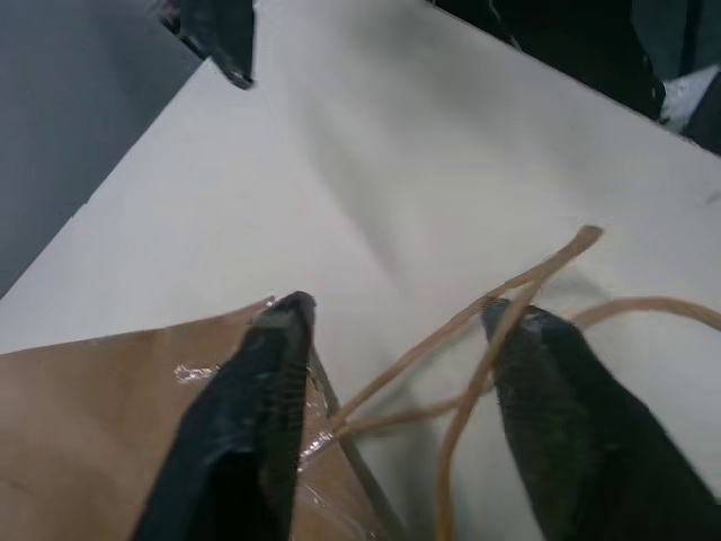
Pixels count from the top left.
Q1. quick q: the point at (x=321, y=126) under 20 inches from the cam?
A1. Yes.

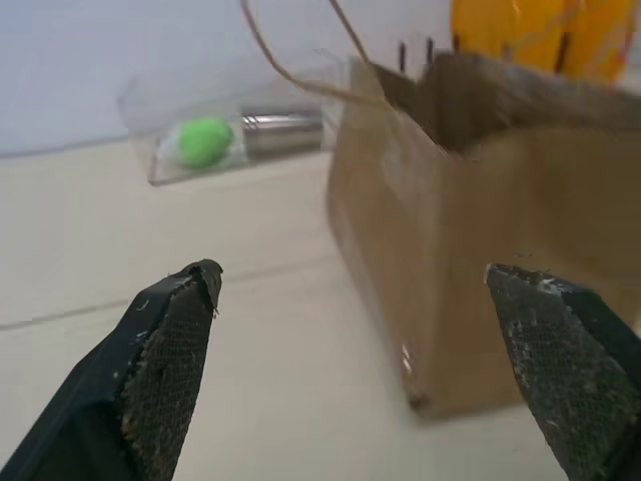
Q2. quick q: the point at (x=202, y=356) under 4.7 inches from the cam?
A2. Yes.

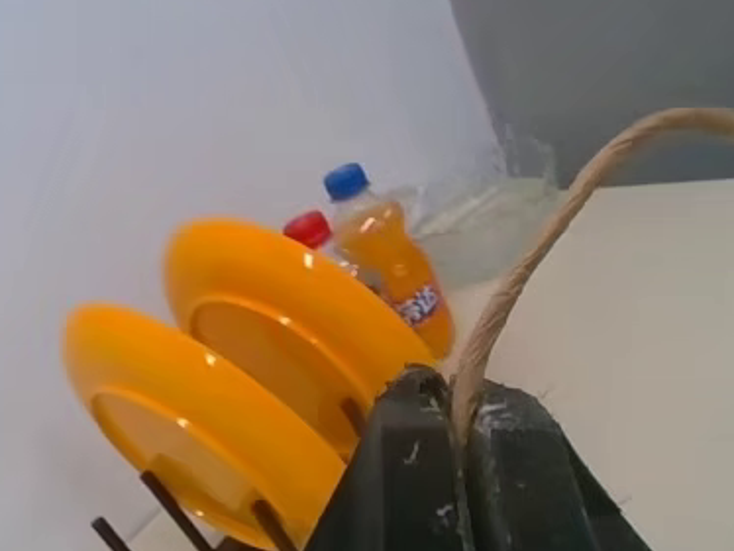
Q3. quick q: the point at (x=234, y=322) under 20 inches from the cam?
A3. Yes.

